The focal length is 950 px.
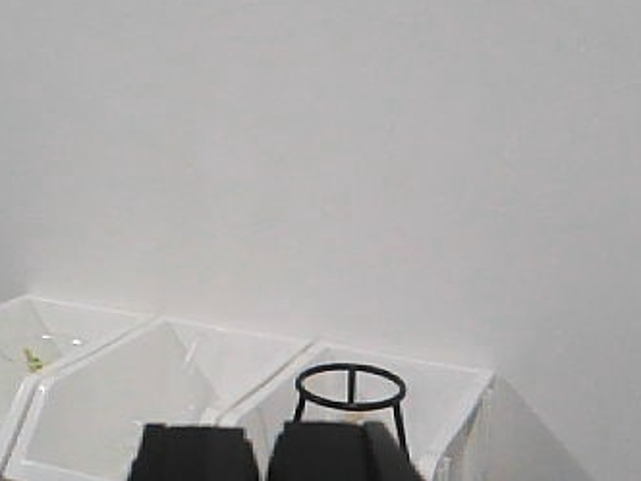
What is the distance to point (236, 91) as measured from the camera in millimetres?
822

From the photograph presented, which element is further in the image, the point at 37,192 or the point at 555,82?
the point at 37,192

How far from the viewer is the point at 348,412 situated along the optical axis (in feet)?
2.238

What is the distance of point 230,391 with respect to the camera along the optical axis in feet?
2.870

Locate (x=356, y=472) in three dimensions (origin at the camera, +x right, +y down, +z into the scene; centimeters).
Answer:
(0.4, 2.6, 10.8)

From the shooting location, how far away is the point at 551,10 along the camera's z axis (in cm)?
71.7

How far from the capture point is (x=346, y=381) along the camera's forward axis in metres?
0.747

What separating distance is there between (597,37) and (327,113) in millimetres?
217

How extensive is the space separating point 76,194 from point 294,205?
22.8 cm

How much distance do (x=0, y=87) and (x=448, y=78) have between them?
0.440 meters

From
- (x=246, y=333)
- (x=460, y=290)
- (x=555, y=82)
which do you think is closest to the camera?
(x=555, y=82)

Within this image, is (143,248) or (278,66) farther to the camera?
(143,248)

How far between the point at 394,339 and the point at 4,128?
0.433 metres

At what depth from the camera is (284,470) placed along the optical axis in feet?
0.351

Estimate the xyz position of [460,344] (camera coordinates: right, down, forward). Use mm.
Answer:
(115, 87, 798)

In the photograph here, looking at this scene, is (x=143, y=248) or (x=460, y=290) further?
(x=143, y=248)

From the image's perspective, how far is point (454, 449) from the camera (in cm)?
69.7

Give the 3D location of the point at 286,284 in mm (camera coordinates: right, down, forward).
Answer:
(-30, 40, 846)

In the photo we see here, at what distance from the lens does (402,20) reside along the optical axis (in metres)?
0.757

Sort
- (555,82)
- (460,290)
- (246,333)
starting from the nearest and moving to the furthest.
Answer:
(555,82)
(460,290)
(246,333)

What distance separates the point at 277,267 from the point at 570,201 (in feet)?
0.842

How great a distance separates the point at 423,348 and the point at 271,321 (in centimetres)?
14.1

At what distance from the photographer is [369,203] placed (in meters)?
0.800
